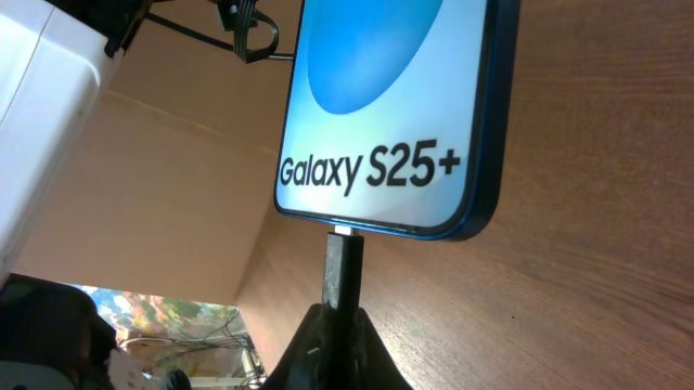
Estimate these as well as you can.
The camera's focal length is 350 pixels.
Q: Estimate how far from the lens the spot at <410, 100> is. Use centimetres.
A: 7.5
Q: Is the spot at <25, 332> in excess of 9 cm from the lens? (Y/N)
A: Y
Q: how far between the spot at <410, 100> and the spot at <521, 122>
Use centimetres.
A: 35.0
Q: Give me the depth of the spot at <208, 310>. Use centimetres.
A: 294.7
